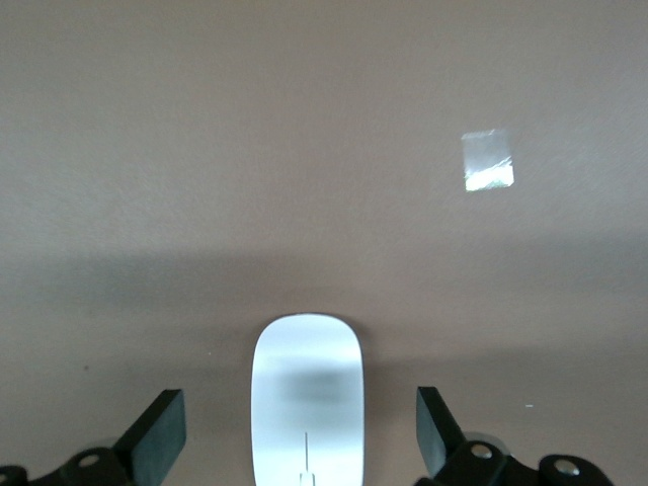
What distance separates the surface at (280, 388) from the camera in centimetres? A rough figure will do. 21 cm
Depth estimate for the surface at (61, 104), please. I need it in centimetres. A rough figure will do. 22 cm
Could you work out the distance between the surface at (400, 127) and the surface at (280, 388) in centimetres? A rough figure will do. 16 cm
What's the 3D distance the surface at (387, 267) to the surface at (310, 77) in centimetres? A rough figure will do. 11 cm
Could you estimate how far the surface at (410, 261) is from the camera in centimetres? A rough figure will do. 21 cm
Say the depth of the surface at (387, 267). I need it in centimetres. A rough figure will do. 22 cm
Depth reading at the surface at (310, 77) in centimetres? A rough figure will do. 21 cm
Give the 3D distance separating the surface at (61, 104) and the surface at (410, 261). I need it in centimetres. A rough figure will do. 21 cm
